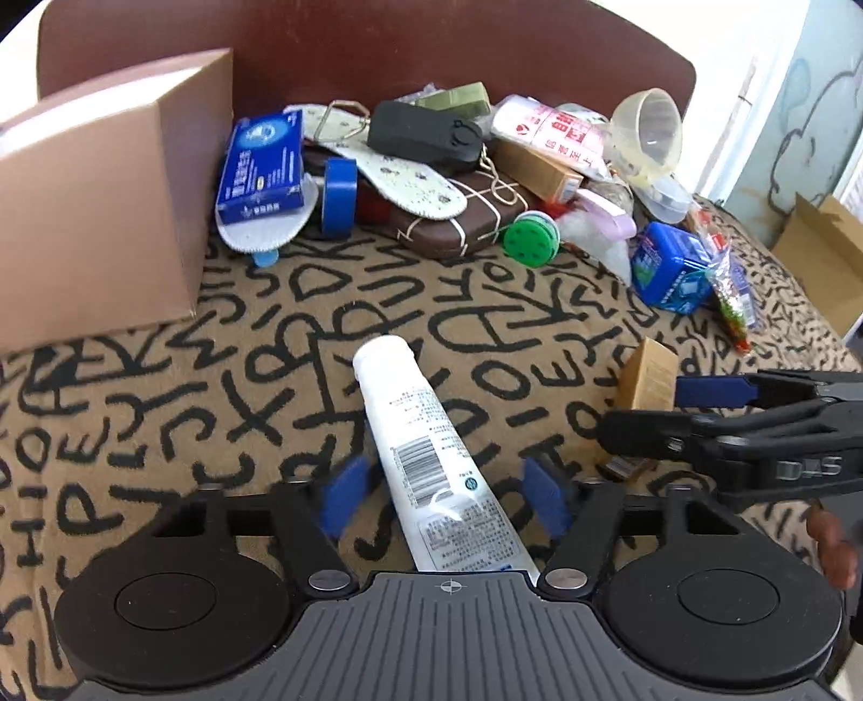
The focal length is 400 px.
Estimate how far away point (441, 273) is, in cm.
26.0
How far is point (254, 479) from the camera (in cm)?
14.3
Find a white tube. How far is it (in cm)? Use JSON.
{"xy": [457, 527], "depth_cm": 12.3}
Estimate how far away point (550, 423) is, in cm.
19.8
